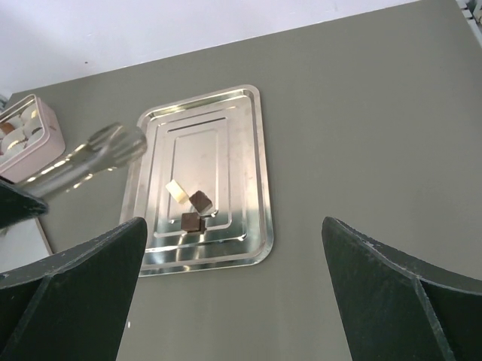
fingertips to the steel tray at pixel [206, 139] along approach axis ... 13.1 in.
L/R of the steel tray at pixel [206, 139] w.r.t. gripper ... Left.
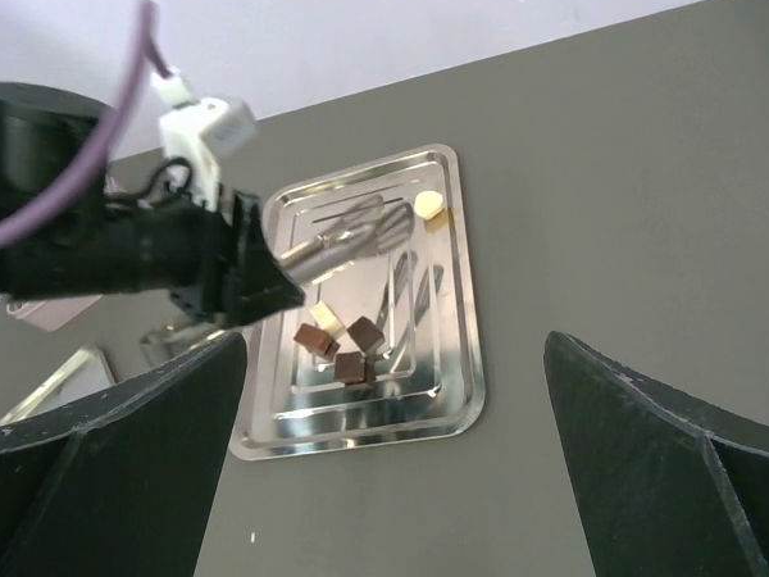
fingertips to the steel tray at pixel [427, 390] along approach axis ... 5.1 in.
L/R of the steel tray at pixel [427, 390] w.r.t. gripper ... Right.
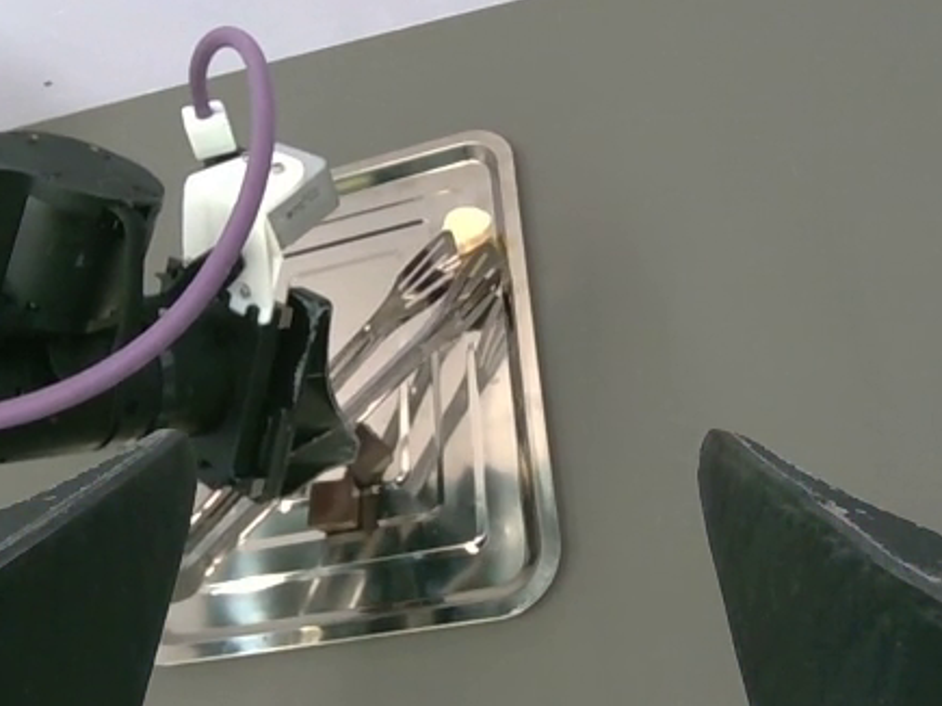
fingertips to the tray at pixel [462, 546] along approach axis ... 4.9 in.
